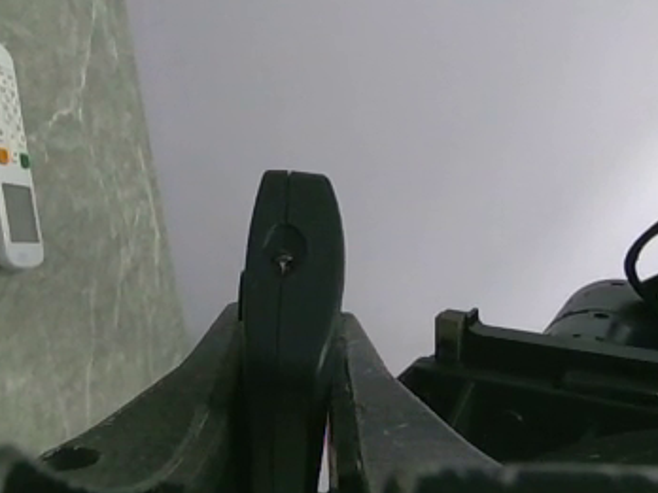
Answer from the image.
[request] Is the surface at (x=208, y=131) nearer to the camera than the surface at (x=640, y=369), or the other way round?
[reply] the surface at (x=640, y=369)
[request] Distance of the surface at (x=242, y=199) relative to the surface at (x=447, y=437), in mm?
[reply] 767 mm
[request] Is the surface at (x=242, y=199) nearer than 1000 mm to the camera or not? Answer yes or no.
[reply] yes
